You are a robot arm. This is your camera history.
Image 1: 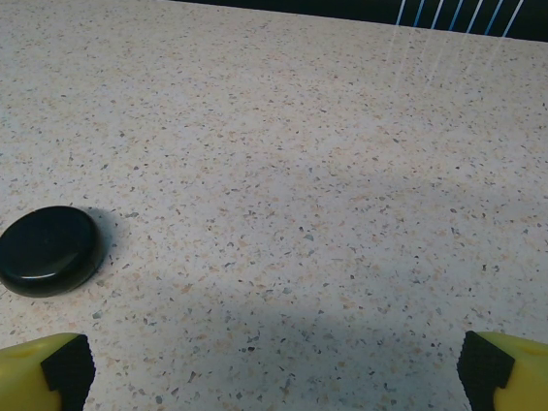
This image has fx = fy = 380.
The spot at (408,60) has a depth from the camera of 34.2cm.
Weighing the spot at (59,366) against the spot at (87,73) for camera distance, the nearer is the spot at (59,366).
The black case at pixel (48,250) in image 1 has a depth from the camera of 17.7cm.
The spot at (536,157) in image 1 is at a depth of 26.2cm.
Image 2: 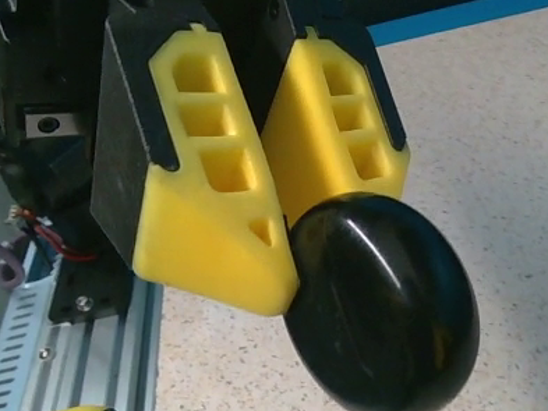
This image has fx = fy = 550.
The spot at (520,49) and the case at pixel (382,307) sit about 62.2cm from each other.
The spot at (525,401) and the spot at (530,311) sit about 7.2cm from each other.
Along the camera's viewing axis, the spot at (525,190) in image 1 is 24.1cm out.
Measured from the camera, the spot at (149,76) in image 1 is 30.9cm away.
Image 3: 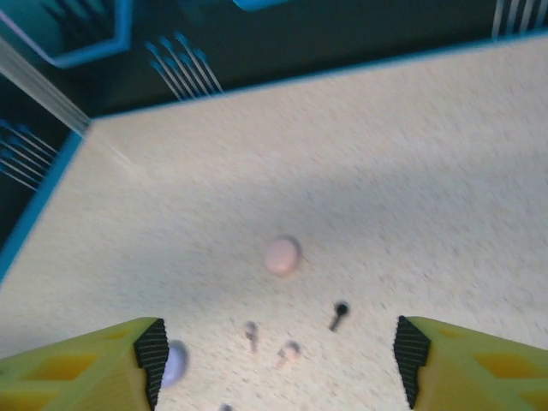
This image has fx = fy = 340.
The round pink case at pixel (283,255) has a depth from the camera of 43.4cm.
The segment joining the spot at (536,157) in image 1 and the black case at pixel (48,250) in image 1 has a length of 30.6cm.
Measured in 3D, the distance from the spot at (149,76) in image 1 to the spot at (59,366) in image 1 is 27.5cm.
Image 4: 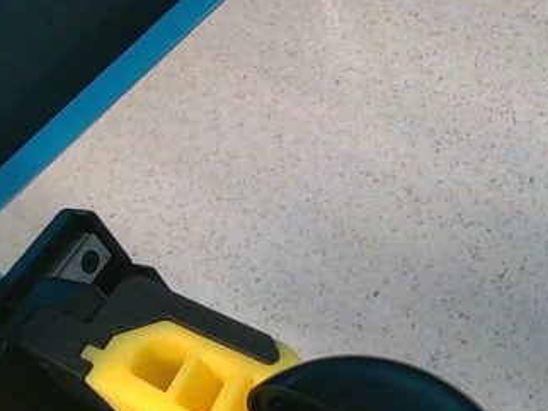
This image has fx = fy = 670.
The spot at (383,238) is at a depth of 50.3cm.
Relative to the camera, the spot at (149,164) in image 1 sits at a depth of 24.3cm.
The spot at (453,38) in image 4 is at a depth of 61.3cm.
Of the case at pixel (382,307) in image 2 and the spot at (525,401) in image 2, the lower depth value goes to the case at pixel (382,307) in image 2.
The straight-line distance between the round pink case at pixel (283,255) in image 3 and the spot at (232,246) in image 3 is 9.4cm.
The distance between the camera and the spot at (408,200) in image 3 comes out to 43.0cm.
